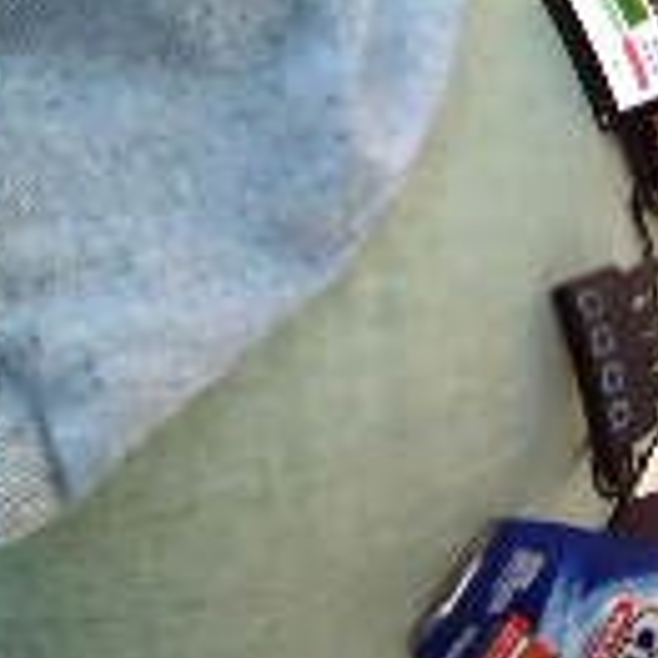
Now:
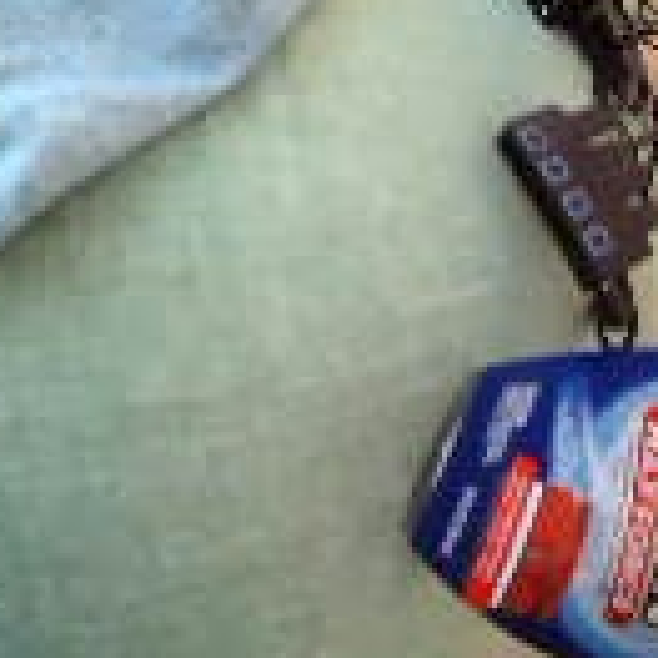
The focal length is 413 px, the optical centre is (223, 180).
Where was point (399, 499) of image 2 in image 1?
[409, 623]
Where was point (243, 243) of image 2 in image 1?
[322, 455]
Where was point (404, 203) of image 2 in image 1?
[468, 384]
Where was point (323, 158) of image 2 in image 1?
[408, 349]
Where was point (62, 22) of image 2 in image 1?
[119, 178]
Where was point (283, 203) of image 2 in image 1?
[364, 407]
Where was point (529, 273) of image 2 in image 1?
[551, 424]
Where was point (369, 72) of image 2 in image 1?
[459, 231]
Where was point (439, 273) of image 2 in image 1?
[482, 446]
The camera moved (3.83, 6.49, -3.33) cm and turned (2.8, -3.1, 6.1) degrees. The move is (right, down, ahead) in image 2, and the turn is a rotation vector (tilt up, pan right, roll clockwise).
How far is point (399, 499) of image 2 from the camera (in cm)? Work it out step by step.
In image 1: (409, 623)
Lens distortion: too large to triangulate
Depth ≈ 10.8 cm
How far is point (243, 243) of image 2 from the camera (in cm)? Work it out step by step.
In image 1: (322, 455)
Lens distortion: too large to triangulate
Depth ≈ 13.3 cm
